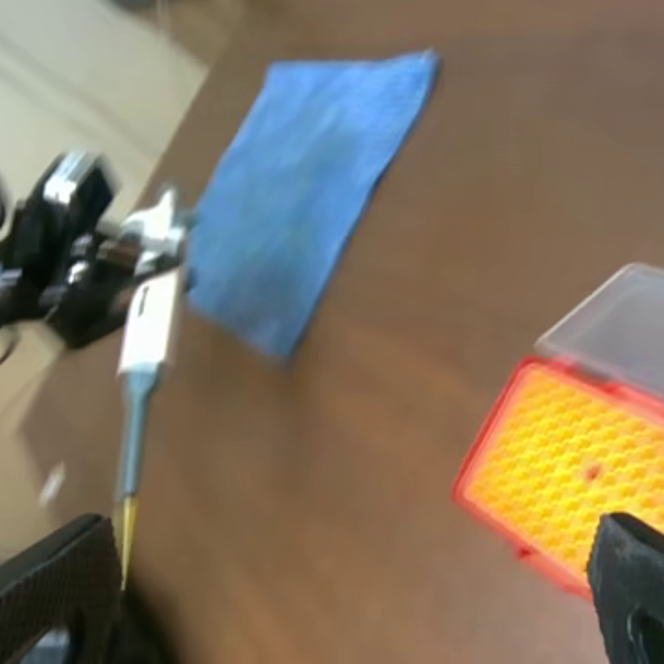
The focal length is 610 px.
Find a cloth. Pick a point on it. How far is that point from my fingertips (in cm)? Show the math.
Where the fingertips would meet: at (354, 551), depth ~ 9.7 cm
Cloth: at (332, 113), depth ~ 62.8 cm
Forward = object depth - fingertip depth = 62.8 - 9.7 = 53.1 cm
Right of the fingertips ~ -2.0 cm
Down from the fingertips ~ -26.7 cm
Straight-line distance = sqrt(forward**2 + right**2 + down**2) = sqrt(53.1**2 + (-2.0)**2 + (-26.7)**2) = 59.5 cm
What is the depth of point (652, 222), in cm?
35.8
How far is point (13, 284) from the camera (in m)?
0.389
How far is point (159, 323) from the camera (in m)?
0.402
